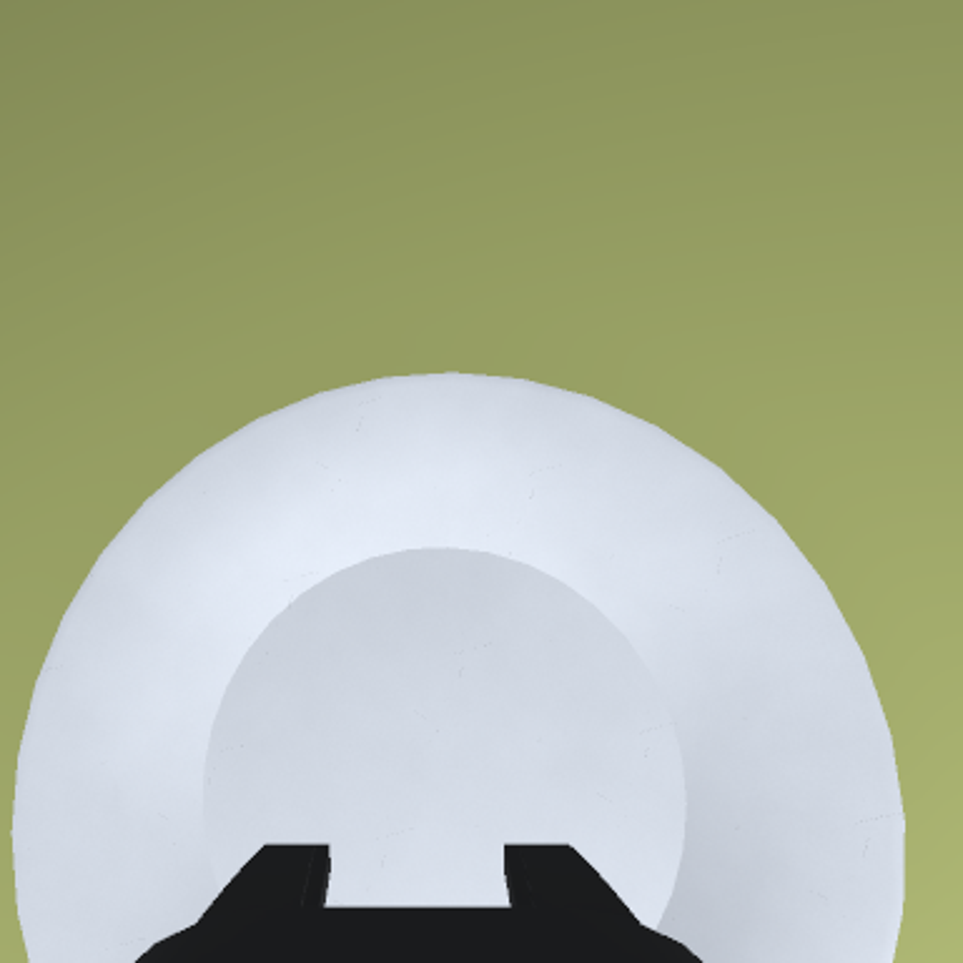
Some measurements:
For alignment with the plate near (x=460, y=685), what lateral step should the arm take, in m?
My estimate is 0.013 m right.
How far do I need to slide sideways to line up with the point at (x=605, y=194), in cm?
Probably 6.1 cm right.
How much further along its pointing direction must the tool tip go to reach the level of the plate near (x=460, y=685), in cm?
Approx. 13.3 cm.
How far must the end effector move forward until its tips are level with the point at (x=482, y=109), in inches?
It's 8.3 in.
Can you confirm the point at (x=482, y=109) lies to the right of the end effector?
yes
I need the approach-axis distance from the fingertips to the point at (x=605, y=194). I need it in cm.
Approx. 19.2 cm.
